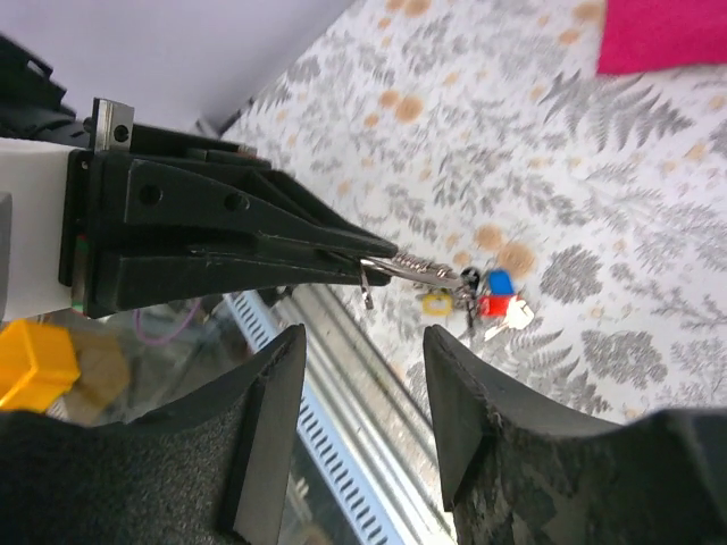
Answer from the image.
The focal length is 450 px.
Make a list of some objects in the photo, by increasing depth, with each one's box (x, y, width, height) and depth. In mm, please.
1. colorful keychain: [418, 267, 116, 74]; 475 mm
2. red cloth: [598, 0, 129, 74]; 478 mm
3. yellow plastic box: [0, 320, 81, 92]; 654 mm

